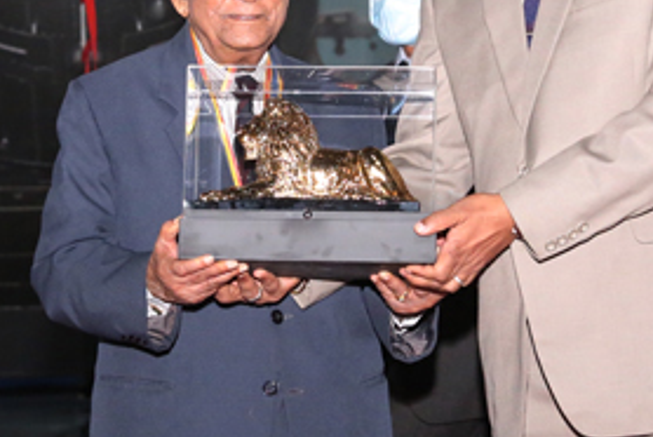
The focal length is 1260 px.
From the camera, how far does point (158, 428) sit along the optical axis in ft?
5.80

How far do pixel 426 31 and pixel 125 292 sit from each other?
67 centimetres

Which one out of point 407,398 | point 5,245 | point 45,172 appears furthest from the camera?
point 5,245

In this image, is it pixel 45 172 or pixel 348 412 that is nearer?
pixel 348 412

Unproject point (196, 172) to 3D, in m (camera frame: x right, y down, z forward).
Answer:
(-0.18, -0.06, 1.68)

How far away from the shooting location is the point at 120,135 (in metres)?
1.87

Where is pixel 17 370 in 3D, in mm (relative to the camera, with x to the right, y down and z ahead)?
(-1912, 937, 7748)

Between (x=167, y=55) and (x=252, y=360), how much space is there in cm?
49

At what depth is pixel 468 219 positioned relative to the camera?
1.64m

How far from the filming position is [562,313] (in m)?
1.73

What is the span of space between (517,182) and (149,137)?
1.83ft

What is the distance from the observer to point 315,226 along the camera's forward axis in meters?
1.55

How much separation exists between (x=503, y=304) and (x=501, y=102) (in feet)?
0.95

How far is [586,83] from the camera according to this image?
1.73 meters

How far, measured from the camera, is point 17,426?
8769mm

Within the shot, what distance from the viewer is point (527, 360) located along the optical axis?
1.78m

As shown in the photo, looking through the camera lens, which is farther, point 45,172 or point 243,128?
point 45,172

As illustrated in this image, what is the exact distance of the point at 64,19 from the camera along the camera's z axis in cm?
433

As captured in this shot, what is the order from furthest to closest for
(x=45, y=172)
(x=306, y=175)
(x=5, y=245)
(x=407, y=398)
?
(x=5, y=245)
(x=45, y=172)
(x=407, y=398)
(x=306, y=175)

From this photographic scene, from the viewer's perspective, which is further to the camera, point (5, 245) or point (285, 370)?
point (5, 245)

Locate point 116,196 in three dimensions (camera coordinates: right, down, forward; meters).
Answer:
(-0.31, -0.03, 1.87)

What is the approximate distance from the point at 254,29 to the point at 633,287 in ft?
2.12

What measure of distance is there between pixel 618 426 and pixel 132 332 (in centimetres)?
65
